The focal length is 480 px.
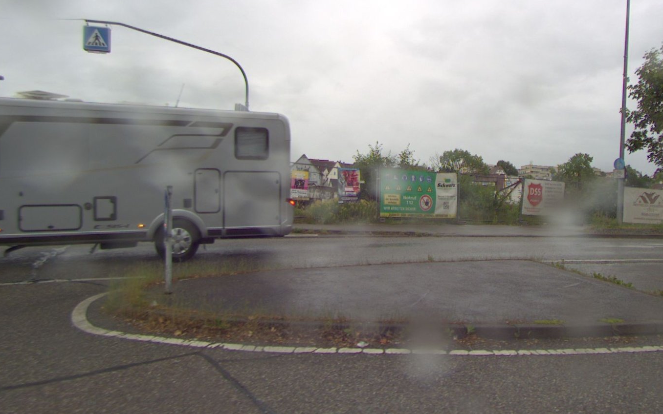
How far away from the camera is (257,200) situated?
9049 millimetres

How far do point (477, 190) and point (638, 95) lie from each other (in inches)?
324

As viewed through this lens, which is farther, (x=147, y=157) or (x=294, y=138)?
(x=294, y=138)

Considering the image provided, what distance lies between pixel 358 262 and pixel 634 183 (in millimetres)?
22057

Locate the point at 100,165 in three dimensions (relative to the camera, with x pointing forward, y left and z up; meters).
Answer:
(8.23, 3.76, 0.66)

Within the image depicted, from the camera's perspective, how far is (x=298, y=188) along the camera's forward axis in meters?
9.26

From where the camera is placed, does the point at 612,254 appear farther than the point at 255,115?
Yes

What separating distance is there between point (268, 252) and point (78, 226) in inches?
122

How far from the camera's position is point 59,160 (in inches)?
317

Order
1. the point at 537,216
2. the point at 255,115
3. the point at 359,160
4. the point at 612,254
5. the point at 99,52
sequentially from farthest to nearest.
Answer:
1. the point at 537,216
2. the point at 359,160
3. the point at 612,254
4. the point at 255,115
5. the point at 99,52

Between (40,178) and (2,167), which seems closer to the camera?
(40,178)

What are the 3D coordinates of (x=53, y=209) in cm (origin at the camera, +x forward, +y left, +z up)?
(808, 439, -2)

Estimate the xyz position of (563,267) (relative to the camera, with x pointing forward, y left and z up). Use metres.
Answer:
(7.28, -3.62, -0.91)

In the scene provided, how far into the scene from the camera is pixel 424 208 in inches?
716

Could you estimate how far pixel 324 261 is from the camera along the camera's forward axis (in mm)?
9230

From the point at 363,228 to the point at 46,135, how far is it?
7.66 m

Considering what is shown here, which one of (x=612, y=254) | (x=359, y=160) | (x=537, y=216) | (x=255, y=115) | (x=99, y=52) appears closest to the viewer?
(x=99, y=52)

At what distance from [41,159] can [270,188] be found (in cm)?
361

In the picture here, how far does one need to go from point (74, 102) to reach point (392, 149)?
13.3 m

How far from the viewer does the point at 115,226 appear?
836 centimetres

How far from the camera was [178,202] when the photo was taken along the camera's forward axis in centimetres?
865

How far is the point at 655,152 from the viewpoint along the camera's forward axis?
1849 cm

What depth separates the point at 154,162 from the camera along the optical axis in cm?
849
